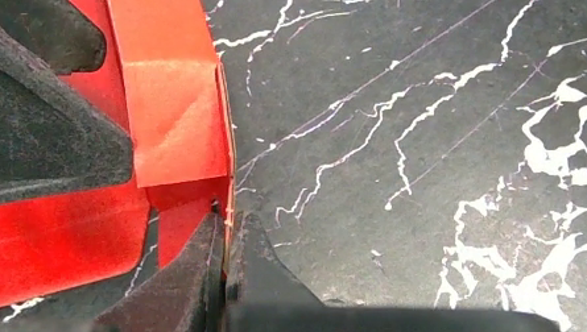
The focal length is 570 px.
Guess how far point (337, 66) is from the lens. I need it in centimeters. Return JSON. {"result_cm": 22.8}
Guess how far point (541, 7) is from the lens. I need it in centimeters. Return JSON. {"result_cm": 23.7}
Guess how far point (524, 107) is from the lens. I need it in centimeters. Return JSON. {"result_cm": 22.0}
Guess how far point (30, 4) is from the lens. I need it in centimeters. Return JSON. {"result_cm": 15.2}
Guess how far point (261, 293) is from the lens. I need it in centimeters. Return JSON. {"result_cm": 8.9}
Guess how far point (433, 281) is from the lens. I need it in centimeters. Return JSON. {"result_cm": 19.6}
